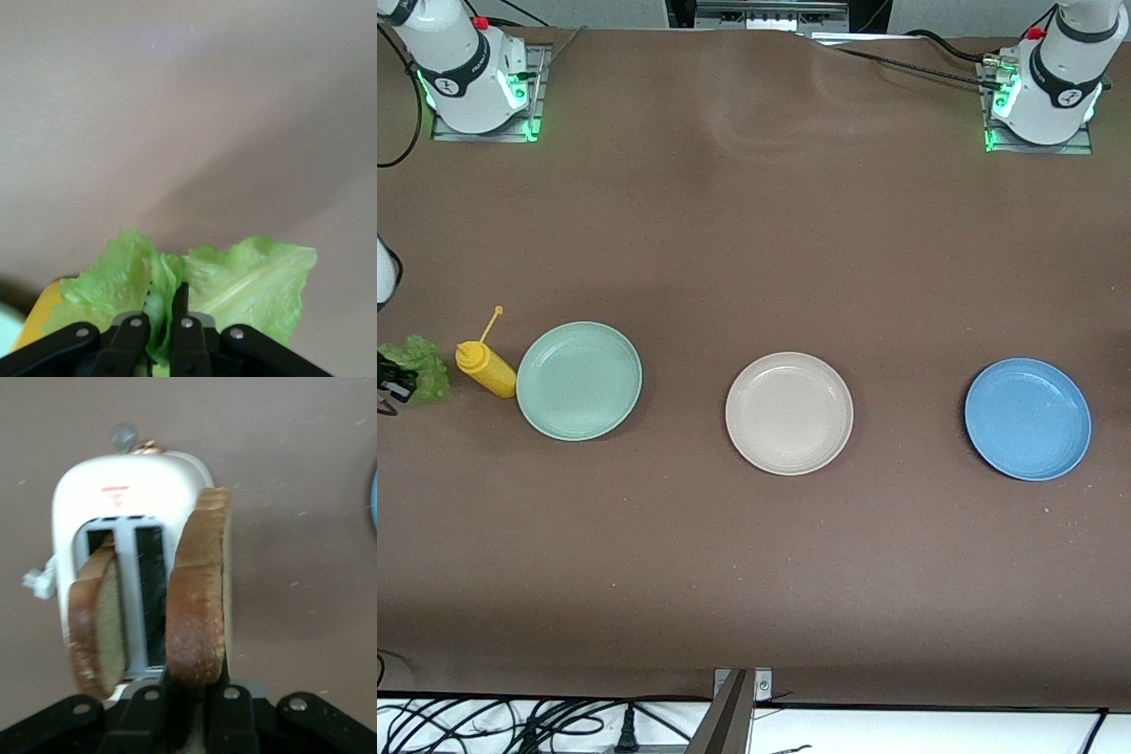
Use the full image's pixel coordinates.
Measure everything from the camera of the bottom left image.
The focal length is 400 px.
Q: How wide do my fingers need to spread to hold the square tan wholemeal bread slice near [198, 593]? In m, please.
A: around 0.019 m
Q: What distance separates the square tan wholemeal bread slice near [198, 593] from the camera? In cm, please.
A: around 12.8 cm
